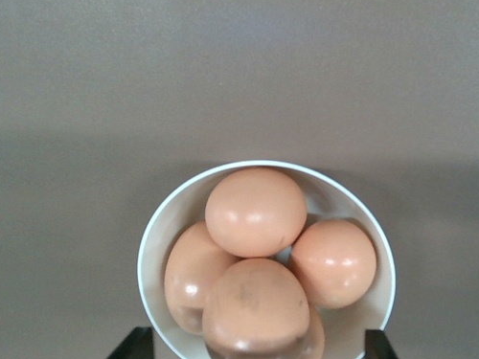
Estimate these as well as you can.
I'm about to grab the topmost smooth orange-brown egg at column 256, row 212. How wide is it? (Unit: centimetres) Best guess: 4.3 centimetres.
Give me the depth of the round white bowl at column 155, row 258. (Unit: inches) Looks like 6.7 inches.
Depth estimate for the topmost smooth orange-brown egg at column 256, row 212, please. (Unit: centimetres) That's 15.0 centimetres.
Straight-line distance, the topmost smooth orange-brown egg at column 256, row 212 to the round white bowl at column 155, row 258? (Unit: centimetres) Close to 5.7 centimetres.
